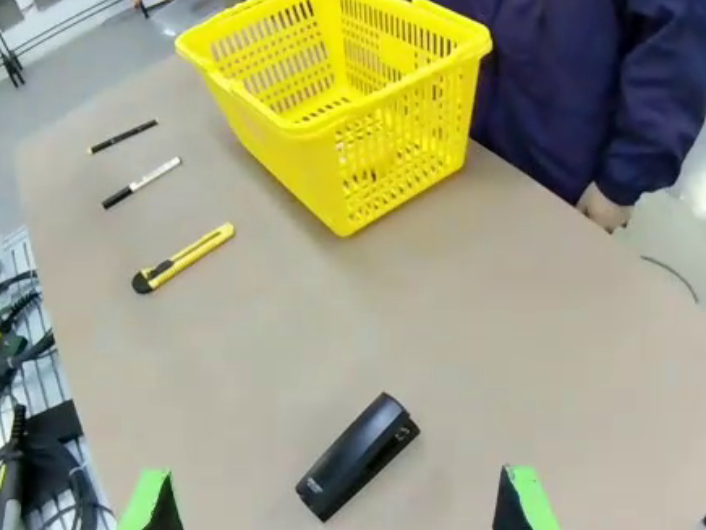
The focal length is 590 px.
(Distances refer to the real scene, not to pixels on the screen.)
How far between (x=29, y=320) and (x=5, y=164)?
2392 millimetres

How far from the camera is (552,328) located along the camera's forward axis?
0.555 metres

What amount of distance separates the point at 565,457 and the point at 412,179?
356 mm

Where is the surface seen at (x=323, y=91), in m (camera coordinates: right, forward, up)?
(-0.045, 0.879, 0.268)

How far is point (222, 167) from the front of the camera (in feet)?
2.713

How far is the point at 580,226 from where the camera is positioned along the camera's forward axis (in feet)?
2.083

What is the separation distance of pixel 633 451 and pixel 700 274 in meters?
1.431

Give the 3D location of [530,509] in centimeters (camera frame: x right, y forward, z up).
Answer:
(3.7, 10.9, -4.9)

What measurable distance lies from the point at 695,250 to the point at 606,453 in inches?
59.81

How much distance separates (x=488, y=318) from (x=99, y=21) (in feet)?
13.996

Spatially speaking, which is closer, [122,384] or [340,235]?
[122,384]

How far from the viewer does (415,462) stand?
0.493 metres

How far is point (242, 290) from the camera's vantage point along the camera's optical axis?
0.663 meters

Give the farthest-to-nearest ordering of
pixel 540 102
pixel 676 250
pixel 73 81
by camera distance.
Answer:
1. pixel 73 81
2. pixel 676 250
3. pixel 540 102

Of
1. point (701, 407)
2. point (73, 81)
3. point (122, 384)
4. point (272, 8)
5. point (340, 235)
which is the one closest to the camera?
point (701, 407)

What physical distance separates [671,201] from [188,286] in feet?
5.752

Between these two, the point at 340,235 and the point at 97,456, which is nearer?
the point at 97,456

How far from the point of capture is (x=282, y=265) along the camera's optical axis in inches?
26.65

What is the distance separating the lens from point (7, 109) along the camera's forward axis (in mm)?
3273

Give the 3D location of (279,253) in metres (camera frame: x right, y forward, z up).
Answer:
(-0.087, 0.692, 0.014)

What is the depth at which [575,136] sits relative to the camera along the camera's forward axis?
0.723 m

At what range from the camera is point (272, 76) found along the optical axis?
82.5 centimetres

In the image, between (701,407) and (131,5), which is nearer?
(701,407)
